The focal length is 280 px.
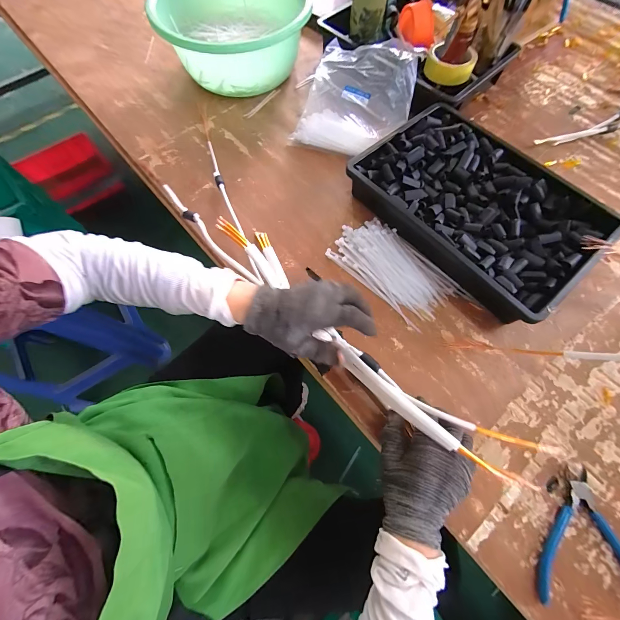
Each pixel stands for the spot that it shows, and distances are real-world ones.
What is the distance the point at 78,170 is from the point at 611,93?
1.972 meters

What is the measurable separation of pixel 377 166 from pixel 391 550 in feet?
1.716

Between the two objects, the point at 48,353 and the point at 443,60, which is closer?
the point at 443,60

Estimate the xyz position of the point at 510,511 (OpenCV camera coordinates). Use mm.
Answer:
(243, 245, 339)

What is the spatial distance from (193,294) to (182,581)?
1.187ft

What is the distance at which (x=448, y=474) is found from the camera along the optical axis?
28.8 cm

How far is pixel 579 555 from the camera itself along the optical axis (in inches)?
12.67

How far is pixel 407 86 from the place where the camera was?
53.8 centimetres

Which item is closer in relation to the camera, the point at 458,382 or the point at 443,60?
the point at 458,382

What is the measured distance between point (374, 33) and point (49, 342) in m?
1.450

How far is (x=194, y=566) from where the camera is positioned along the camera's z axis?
1.206ft

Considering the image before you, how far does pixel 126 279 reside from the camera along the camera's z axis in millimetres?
316

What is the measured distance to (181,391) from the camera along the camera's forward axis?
1.573ft

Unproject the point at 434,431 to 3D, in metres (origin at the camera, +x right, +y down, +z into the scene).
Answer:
(0.132, 0.128, 0.296)

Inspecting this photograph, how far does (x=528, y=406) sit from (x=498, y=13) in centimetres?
71.1

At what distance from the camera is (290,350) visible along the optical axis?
31.2 cm

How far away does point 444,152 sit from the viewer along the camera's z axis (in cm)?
48.4

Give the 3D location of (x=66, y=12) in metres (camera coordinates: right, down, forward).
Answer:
(-0.622, -0.761, 0.740)

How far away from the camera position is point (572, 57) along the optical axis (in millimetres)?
668

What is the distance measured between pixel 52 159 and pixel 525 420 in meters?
2.026

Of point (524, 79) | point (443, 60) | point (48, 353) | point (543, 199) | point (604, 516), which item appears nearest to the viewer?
point (604, 516)

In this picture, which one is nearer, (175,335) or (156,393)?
(156,393)

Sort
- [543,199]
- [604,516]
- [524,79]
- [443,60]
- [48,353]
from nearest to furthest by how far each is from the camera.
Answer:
1. [604,516]
2. [543,199]
3. [443,60]
4. [524,79]
5. [48,353]
